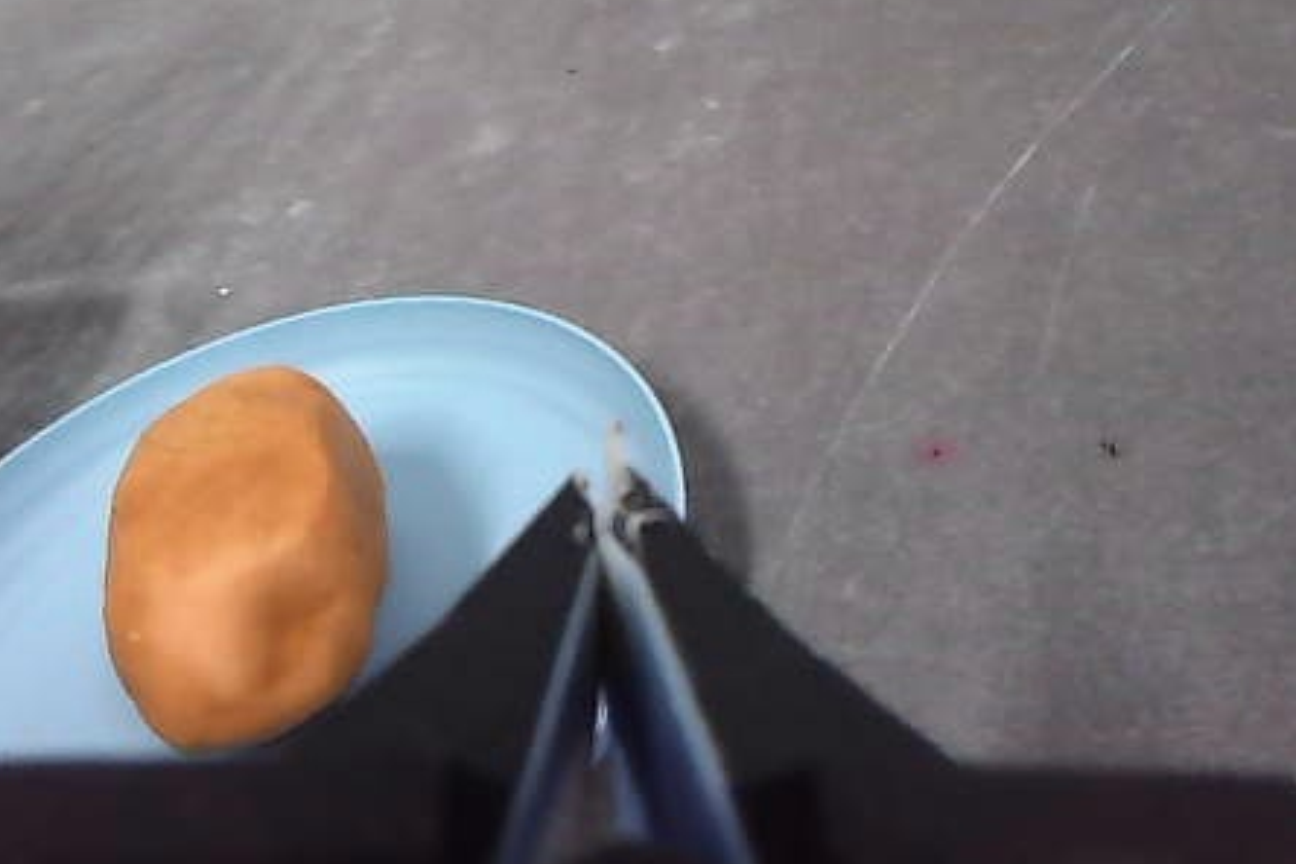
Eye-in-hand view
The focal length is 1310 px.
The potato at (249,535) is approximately 54 mm in width.
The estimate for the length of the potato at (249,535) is 80 mm.
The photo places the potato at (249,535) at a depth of 252 mm.
